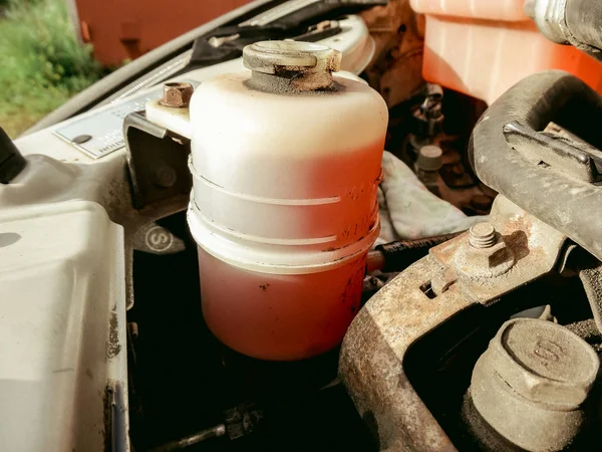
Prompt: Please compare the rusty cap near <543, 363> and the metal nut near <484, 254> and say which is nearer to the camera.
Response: The rusty cap.

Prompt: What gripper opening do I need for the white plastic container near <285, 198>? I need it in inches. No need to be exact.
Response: 3 inches.

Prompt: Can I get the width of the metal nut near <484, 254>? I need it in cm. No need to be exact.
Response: 2 centimeters.

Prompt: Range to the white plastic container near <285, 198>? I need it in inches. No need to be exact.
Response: 12 inches.

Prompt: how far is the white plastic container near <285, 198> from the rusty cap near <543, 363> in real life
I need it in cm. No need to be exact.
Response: 11 centimeters.

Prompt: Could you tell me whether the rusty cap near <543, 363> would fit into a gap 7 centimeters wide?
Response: Yes.

